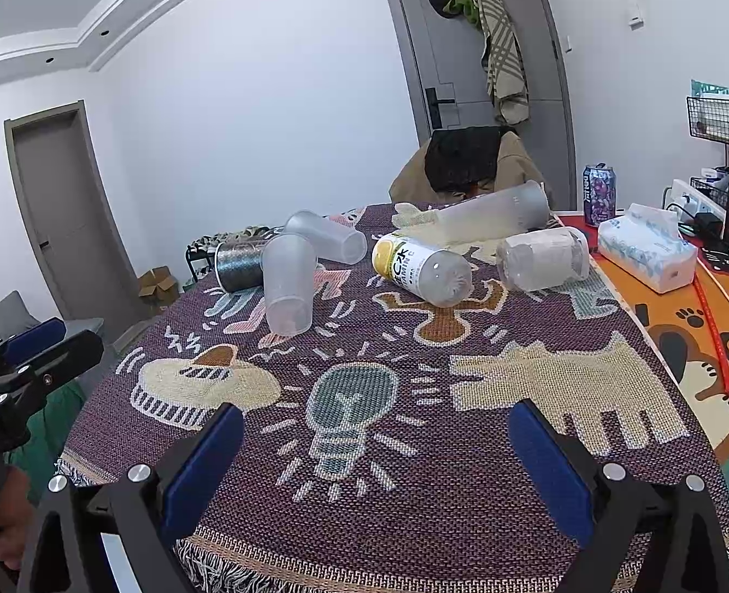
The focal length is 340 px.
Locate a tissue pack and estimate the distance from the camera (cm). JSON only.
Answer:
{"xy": [648, 254], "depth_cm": 29.8}

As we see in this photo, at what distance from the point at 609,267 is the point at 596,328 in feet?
0.567

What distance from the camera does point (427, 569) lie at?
0.455 feet

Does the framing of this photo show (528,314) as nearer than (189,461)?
No

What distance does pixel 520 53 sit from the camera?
128.4 cm

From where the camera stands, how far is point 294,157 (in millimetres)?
1876

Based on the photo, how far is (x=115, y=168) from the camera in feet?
6.847

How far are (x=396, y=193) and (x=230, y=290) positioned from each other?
85.1cm

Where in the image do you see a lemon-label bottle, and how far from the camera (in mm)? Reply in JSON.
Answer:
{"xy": [422, 271], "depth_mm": 356}

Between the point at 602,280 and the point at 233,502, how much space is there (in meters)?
0.448

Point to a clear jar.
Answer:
(545, 260)

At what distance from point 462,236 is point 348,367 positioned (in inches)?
12.57

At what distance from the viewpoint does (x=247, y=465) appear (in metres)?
0.230

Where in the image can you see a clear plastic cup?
(288,284)

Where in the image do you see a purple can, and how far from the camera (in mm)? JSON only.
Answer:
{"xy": [599, 194], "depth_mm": 459}

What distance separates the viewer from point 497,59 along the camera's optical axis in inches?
49.63

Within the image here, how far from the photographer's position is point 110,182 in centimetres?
214.6

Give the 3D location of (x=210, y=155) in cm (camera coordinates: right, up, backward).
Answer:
(-103.7, 95.3, -194.6)

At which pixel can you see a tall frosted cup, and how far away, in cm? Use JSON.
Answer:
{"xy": [495, 213], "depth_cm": 51.1}

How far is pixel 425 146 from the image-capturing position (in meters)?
1.153

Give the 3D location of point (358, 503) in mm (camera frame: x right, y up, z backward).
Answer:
(-5, -134, -189)

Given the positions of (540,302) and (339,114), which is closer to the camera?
(540,302)

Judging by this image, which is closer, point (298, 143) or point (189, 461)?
point (189, 461)
